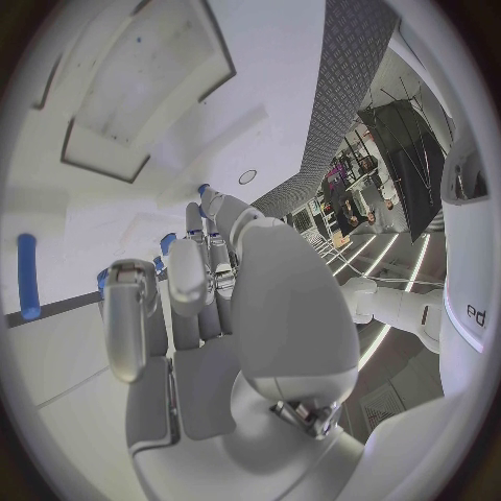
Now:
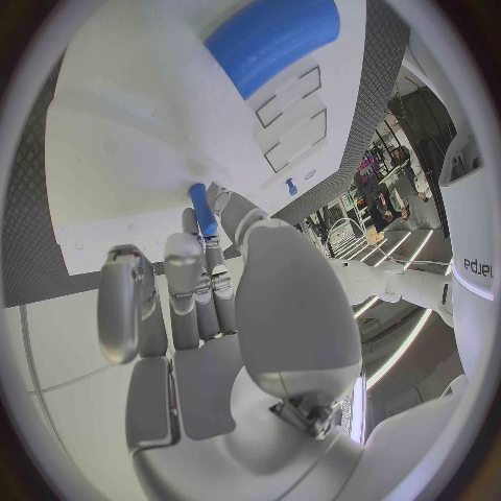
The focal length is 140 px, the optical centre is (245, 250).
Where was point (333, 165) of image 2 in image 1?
[291, 164]
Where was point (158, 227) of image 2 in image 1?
[34, 274]
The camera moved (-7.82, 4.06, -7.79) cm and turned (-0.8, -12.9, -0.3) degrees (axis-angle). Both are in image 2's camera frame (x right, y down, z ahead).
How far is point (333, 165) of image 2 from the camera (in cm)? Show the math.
Same point in image 1: (291, 164)
Lens distortion: too large to triangulate
Depth ≈ 24.1 cm
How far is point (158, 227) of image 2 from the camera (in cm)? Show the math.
Same point in image 1: (34, 274)
Lens distortion: too large to triangulate
Depth ≈ 15.8 cm
